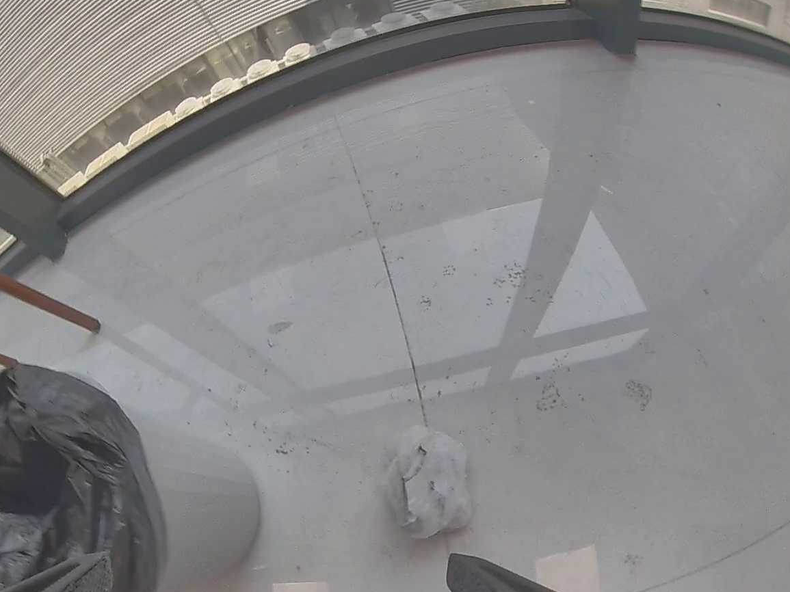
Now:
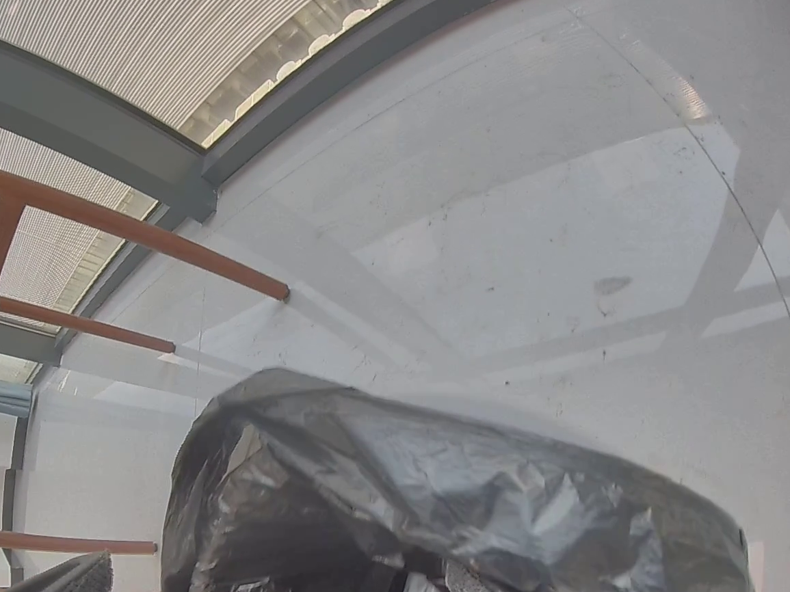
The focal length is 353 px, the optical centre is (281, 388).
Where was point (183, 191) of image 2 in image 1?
[37, 232]
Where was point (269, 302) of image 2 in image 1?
[85, 332]
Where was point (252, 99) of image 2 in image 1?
[111, 155]
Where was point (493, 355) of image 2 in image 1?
[204, 372]
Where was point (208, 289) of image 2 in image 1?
[47, 317]
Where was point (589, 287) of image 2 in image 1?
[267, 328]
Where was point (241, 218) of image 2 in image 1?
[84, 260]
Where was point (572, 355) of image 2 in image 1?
[249, 371]
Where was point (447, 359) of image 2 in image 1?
[178, 375]
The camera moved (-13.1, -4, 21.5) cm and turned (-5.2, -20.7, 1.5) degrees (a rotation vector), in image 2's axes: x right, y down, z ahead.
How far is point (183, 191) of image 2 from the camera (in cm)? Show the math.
In image 1: (37, 232)
Lens distortion: too large to triangulate
Depth ≈ 71.3 cm
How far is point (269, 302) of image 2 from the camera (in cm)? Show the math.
In image 1: (85, 332)
Lens distortion: too large to triangulate
Depth ≈ 55.7 cm
